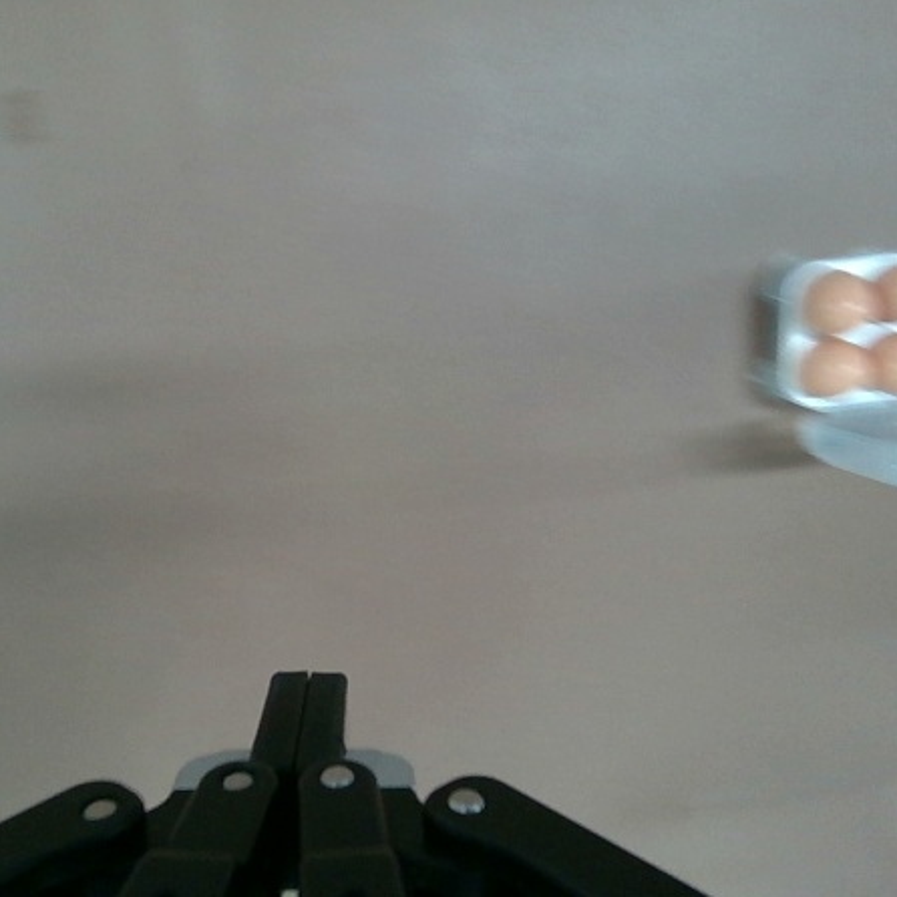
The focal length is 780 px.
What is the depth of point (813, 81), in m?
0.503
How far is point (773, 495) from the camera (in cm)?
57.4
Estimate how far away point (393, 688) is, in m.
0.586
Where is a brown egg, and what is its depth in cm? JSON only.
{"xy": [841, 302], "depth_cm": 50.4}
